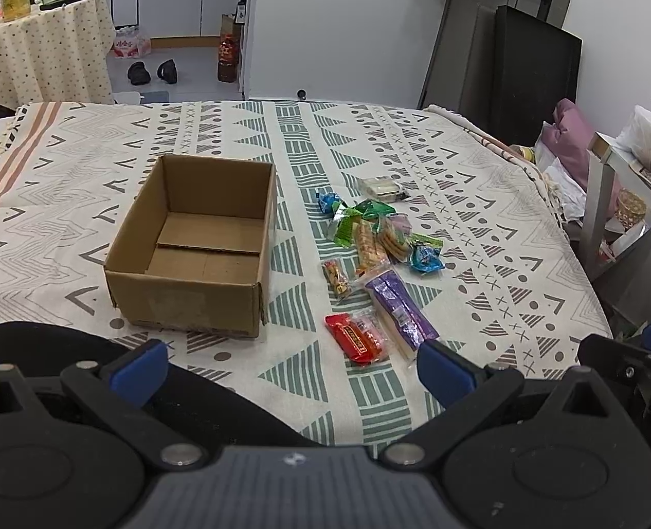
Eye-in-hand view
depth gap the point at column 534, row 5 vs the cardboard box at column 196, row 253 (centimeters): 54.8
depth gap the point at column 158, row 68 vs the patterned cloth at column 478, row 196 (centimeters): 139.2
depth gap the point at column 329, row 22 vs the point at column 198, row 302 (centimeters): 120.6
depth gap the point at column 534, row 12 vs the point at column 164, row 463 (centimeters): 98.3
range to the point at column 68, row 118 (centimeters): 70.1
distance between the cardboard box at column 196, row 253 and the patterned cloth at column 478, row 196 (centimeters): 53.5
